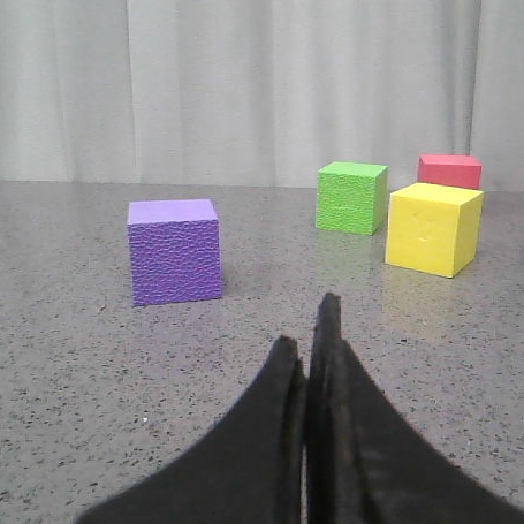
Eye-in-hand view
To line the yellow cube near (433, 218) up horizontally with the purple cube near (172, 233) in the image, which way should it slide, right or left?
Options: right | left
left
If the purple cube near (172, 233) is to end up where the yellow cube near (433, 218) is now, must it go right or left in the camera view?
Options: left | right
right
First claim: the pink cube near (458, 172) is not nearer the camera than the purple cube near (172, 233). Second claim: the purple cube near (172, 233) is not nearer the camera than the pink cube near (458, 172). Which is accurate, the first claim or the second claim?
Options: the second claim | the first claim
the first claim
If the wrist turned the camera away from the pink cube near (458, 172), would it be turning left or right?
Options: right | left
left
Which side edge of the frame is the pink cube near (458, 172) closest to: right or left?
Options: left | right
right
